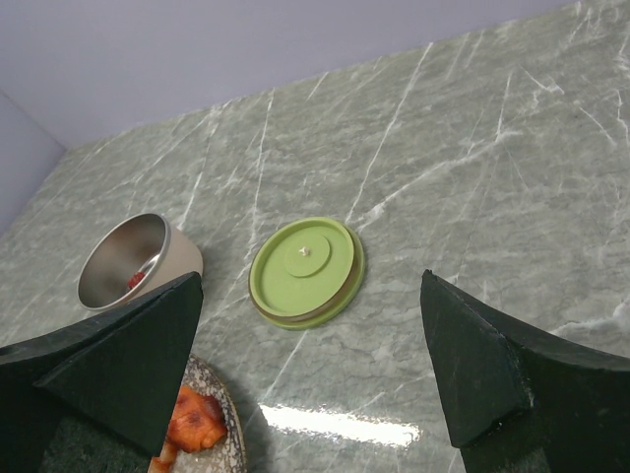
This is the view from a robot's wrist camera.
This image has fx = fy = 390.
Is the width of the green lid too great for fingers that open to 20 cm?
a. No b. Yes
a. No
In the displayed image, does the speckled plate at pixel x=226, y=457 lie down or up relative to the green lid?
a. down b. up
a. down
